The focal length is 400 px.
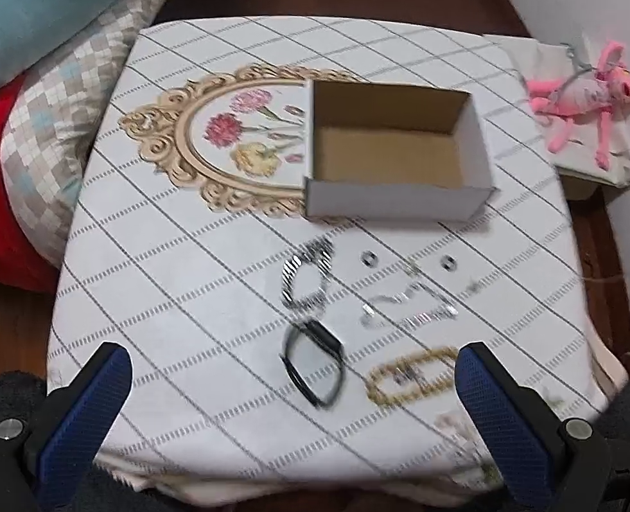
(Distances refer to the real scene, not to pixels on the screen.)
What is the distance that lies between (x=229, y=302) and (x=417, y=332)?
0.176 m

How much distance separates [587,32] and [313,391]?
1.152 m

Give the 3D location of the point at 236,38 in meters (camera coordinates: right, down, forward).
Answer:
(-0.107, -0.300, 0.477)

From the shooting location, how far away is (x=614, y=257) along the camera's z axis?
80.3 cm

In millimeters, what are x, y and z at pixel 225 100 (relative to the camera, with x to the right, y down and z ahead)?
(-106, -185, 436)

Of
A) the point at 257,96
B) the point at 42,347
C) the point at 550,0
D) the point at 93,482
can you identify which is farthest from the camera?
the point at 550,0

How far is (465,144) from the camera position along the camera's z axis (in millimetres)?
392

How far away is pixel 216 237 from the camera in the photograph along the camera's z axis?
1.235ft

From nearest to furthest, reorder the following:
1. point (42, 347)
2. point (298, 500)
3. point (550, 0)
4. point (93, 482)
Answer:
point (93, 482), point (298, 500), point (42, 347), point (550, 0)

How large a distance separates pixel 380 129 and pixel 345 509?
58.4cm

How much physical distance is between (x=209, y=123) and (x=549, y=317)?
0.435 meters

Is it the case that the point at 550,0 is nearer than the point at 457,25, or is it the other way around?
the point at 550,0

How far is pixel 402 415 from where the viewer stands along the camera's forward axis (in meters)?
0.328

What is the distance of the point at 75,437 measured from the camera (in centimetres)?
7.2

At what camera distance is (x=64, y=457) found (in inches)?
2.60

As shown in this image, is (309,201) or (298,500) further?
(298,500)

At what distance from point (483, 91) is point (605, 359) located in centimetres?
38.4

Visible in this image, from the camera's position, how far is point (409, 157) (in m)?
0.417

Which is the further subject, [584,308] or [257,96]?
[257,96]

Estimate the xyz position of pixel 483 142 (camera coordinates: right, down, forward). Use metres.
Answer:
(0.167, -0.108, 0.352)

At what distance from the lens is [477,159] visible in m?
0.366

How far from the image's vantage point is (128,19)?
497 millimetres

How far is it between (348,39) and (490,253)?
340 mm
